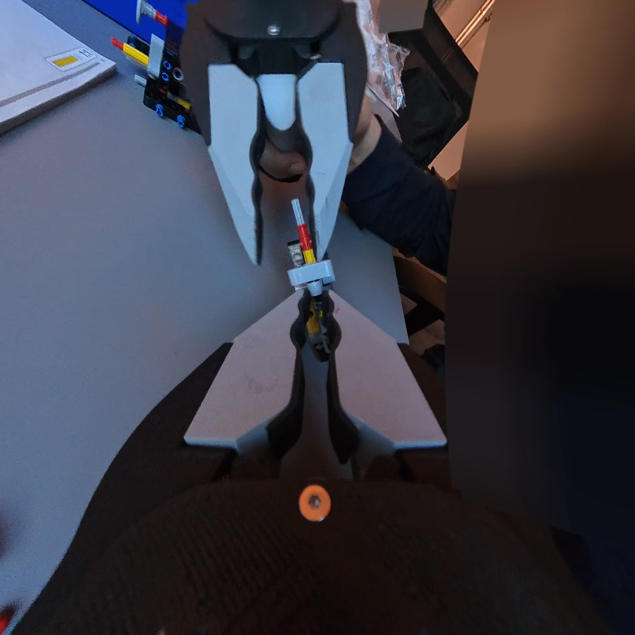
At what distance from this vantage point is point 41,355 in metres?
0.108

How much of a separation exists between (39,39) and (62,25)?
0.045m

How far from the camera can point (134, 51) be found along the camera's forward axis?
209 millimetres

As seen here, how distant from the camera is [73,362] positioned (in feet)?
0.372

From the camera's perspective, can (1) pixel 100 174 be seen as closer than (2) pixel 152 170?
Yes

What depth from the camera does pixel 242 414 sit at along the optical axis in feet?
0.231

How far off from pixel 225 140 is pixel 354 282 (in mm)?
182

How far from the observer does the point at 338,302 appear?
119 millimetres

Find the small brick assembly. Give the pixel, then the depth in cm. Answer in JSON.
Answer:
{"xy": [311, 271], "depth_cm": 13.7}

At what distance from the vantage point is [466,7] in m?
4.528

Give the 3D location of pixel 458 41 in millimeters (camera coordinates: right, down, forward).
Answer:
(2483, -4870, 4701)

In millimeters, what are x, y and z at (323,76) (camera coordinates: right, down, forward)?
(3, -125, 138)

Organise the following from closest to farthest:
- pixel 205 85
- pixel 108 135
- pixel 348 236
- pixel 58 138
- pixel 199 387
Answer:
pixel 199 387 → pixel 205 85 → pixel 58 138 → pixel 108 135 → pixel 348 236

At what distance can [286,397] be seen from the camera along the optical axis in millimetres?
75

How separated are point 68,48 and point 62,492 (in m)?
0.290

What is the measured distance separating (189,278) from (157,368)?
2.39 inches

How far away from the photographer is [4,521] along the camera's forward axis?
84 millimetres

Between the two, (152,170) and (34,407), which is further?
(152,170)
